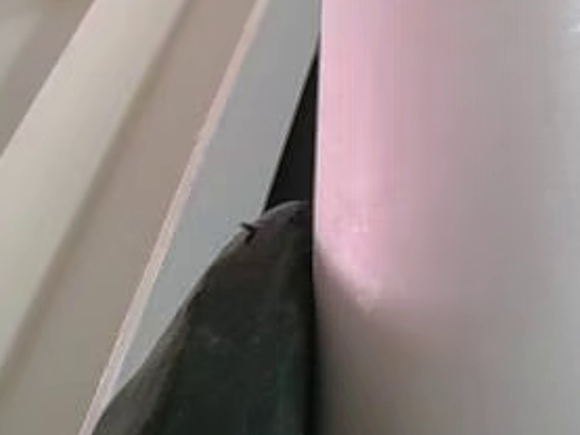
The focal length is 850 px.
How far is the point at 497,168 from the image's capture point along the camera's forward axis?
0.067 m

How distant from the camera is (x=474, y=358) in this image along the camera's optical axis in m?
0.065

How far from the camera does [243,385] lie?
0.212 ft

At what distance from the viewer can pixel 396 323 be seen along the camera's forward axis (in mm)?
69

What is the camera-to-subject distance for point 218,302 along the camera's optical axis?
0.244ft

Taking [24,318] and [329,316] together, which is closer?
[329,316]

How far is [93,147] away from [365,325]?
0.185 m

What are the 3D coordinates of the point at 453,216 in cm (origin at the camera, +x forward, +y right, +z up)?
(6.8, 1.3, 0.0)

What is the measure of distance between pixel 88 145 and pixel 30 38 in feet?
0.226

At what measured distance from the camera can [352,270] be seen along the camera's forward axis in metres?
0.073

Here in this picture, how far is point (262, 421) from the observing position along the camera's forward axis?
0.207ft

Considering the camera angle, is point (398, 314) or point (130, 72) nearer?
point (398, 314)

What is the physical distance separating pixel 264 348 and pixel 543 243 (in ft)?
0.077

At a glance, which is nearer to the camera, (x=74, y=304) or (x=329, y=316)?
(x=329, y=316)

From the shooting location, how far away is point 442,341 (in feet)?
0.219

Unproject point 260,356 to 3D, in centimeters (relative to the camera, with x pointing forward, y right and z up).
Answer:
(6.7, -0.2, -1.1)

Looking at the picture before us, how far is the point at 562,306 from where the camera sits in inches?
2.54

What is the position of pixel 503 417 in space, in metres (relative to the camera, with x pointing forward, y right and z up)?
(0.064, 0.016, -0.015)

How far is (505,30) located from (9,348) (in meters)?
0.169

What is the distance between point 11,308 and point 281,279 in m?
0.155
